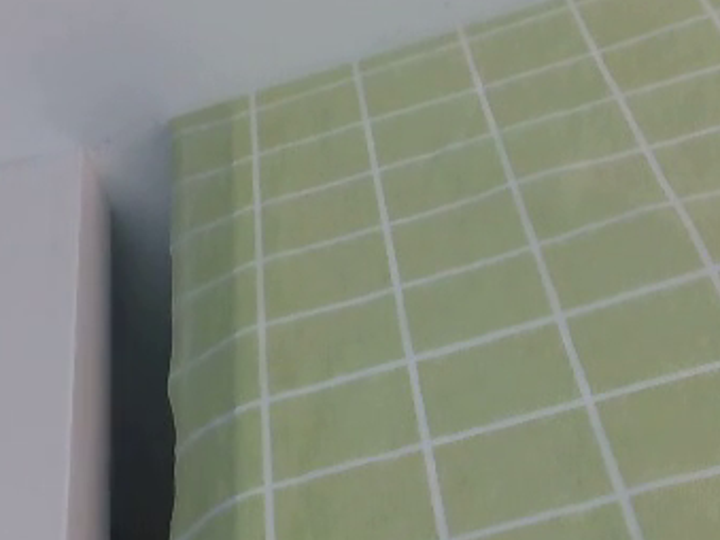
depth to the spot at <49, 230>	0.558 meters
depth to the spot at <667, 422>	0.361 meters
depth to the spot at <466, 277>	0.445 meters
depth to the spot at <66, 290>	0.514 meters
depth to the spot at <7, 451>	0.440 meters
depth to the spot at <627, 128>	0.493 meters
